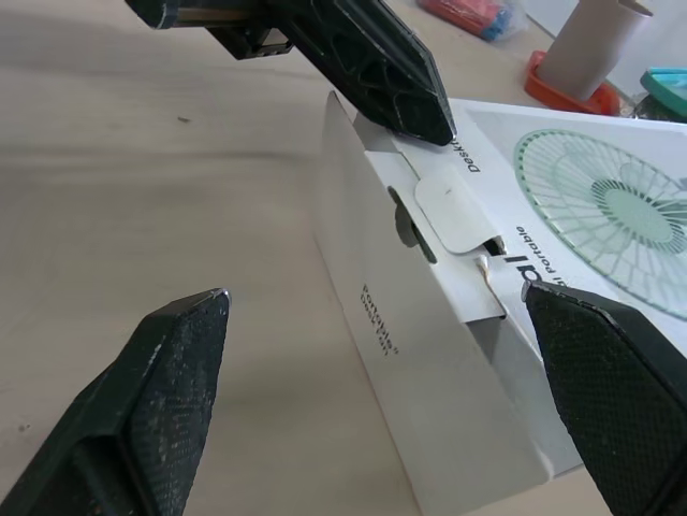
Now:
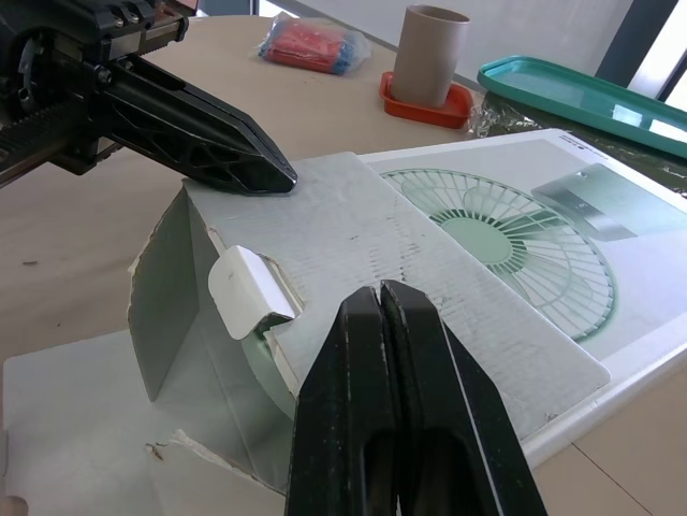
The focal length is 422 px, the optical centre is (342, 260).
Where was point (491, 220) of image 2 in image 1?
[648, 199]
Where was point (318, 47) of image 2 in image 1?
[476, 6]
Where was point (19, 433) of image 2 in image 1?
[157, 247]
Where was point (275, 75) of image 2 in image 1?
[425, 23]
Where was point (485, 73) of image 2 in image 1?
[653, 76]
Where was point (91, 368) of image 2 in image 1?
[220, 217]
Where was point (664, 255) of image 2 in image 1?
out of view
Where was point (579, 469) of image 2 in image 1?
hidden
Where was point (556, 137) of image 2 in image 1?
out of view
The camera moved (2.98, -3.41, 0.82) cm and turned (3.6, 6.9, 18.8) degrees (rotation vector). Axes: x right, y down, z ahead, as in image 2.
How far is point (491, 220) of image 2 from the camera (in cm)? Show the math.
Same point in image 1: (648, 199)
Lens distortion: small
Corrected for the turn = (648, 199) rotated by (-3.6, -6.9, -18.8) degrees = (546, 149)
Disparity in y = 149 - 220 = -71 px
Pixels from centre = 149 - 260 = -111 px
Depth = (focal length · move down - pixels from centre · move ahead) / disparity = (422 · (-3.41) - (-111) · 0.82) / (-71) = (-1439.02 - (-91.02)) / (-71) = -1348 / (-71) = 19.0 cm
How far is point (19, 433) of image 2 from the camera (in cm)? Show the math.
Same point in image 1: (157, 247)
Lens distortion: small
Corrected for the turn = (157, 247) rotated by (-3.6, -6.9, -18.8) degrees = (103, 346)
Disparity in y = 346 - 433 = -87 px
Pixels from centre = 346 - 260 = 86 px
Depth = (focal length · move down - pixels from centre · move ahead) / disparity = (422 · (-3.41) - 86 · 0.82) / (-87) = (-1439.02 - 70.52) / (-87) = -1509.54 / (-87) = 17.4 cm
